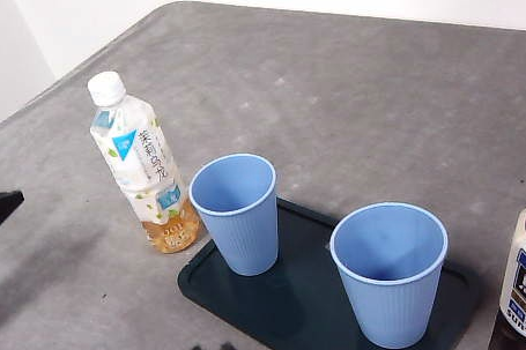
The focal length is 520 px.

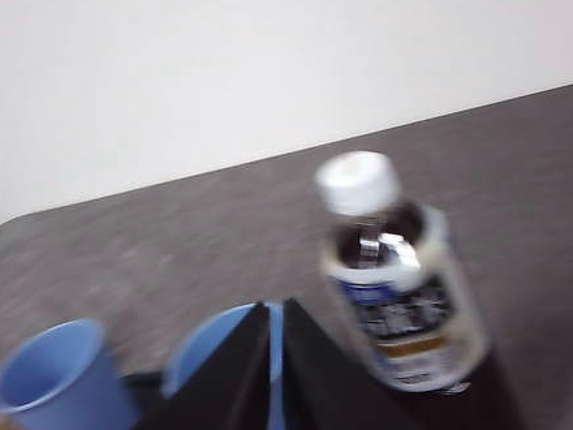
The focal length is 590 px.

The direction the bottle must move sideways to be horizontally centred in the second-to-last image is right.
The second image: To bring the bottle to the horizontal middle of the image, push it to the left.
